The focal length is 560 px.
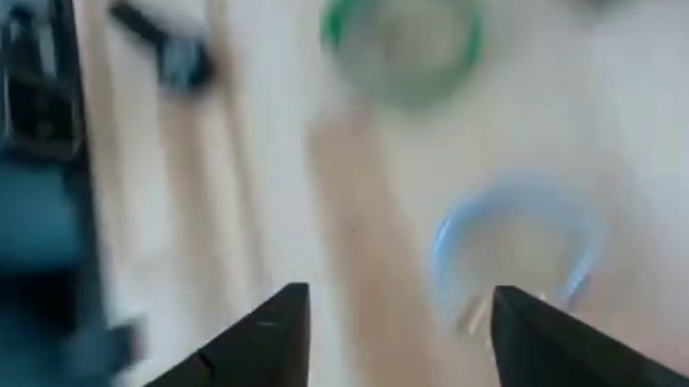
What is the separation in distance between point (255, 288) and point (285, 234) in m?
0.031

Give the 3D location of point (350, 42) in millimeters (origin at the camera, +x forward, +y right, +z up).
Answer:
(282, 3, 76)

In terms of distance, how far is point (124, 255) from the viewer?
320 mm

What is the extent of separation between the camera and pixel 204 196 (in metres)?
0.304

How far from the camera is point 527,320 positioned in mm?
86

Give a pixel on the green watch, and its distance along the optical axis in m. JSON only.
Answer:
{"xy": [402, 21], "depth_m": 0.273}

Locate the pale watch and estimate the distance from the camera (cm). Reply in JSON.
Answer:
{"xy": [183, 64], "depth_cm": 30.3}

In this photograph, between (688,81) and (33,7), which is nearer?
(688,81)

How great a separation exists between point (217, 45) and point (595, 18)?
19.4cm

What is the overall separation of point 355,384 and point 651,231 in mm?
141

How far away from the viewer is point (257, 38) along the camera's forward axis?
0.306 meters

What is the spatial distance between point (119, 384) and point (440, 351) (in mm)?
183

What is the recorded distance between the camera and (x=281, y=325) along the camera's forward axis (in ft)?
0.277

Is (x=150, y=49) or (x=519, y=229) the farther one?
(x=150, y=49)

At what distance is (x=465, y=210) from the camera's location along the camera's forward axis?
0.806 ft

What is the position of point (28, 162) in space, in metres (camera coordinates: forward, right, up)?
(0.326, -0.184, 0.018)

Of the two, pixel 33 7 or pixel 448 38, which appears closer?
pixel 448 38

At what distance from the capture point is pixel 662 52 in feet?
0.734

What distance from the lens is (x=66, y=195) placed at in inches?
13.52
